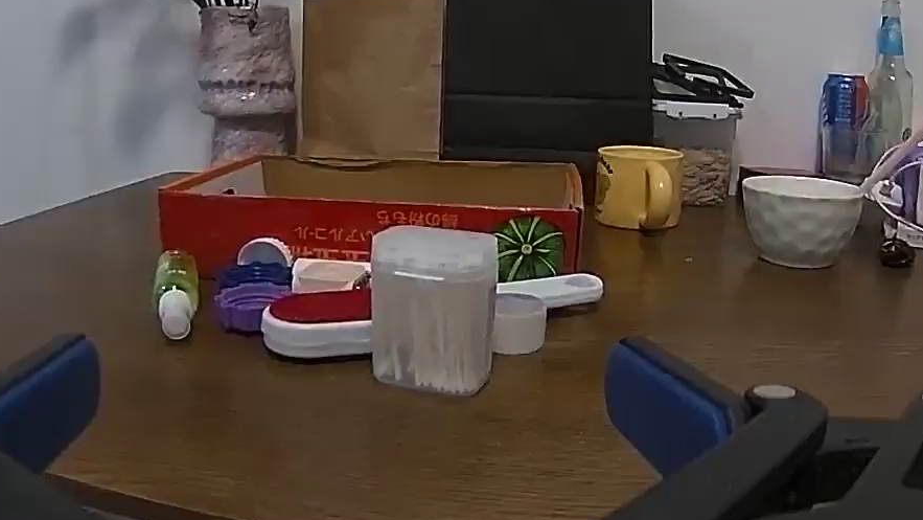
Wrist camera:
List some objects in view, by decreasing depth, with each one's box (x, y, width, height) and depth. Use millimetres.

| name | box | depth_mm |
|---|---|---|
| pink flower vase | [198, 5, 98, 158] | 1013 |
| blue can | [821, 72, 47, 58] | 845 |
| yellow mug | [595, 145, 88, 86] | 758 |
| white bowl | [741, 175, 122, 94] | 589 |
| red cardboard box | [159, 157, 424, 120] | 576 |
| clear cotton swab container | [371, 227, 127, 168] | 396 |

